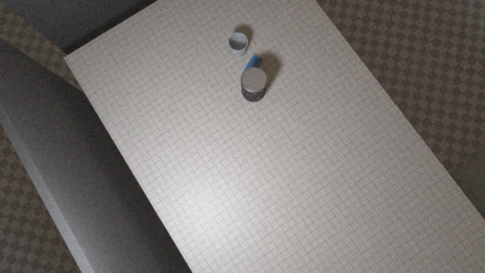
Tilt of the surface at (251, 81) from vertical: 90 degrees
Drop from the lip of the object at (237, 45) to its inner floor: 51 mm
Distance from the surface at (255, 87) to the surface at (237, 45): 213 mm
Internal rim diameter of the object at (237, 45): 56 mm
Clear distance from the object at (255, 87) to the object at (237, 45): 80 mm
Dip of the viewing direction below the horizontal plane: 79 degrees
